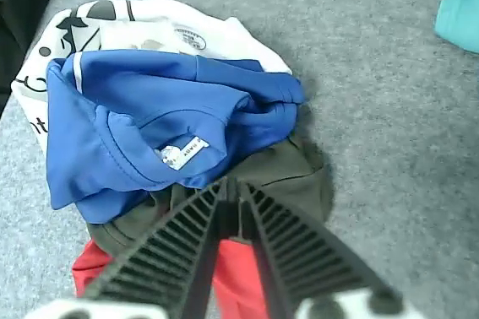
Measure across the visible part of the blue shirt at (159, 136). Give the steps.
Physical span ≈ 17.3 cm
Opposite edges: (48, 136), (286, 136)
Span in the image = 286 - 48 = 238 px
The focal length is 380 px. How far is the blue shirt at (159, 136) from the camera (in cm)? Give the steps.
Depth = focal length · physical span / span in the image = 380 · 17.3 / 238 = 27.6 cm
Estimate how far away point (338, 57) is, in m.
0.367
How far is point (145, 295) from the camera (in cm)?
8.1
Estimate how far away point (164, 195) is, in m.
0.294
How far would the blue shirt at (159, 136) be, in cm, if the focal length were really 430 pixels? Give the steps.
Depth = focal length · physical span / span in the image = 430 · 17.3 / 238 = 31.3 cm
